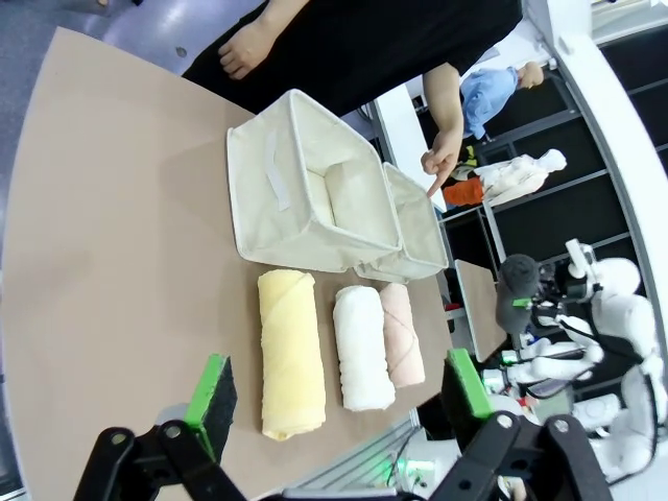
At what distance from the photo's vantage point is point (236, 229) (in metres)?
0.520

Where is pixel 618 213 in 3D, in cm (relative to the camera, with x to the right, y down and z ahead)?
(304.3, -45.6, 321.0)

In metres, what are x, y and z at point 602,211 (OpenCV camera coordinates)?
(2.895, -0.481, 3.322)

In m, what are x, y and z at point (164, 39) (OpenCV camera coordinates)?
(-0.874, -1.128, 1.608)

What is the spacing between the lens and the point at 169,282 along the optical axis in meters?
0.402

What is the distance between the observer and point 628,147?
2967 mm

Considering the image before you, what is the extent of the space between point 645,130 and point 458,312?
320.7 cm

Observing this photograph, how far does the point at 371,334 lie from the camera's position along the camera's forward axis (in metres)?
0.607

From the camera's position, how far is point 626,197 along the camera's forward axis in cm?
301.9

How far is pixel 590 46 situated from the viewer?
3.166m

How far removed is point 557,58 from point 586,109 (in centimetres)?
70.0

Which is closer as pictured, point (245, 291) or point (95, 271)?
point (95, 271)

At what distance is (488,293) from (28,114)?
2753 mm

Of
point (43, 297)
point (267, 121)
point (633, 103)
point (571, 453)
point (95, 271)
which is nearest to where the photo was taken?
point (571, 453)

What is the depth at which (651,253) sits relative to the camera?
2.791 metres

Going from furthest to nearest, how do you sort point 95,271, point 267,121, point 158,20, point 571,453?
1. point 158,20
2. point 267,121
3. point 95,271
4. point 571,453

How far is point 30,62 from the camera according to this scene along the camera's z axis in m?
0.958

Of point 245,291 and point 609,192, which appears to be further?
point 609,192

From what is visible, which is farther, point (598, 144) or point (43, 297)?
point (598, 144)

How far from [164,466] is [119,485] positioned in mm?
15

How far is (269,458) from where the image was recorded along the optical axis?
43.3cm

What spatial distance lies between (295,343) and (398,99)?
1425 millimetres

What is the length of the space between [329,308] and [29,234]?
1.578 ft
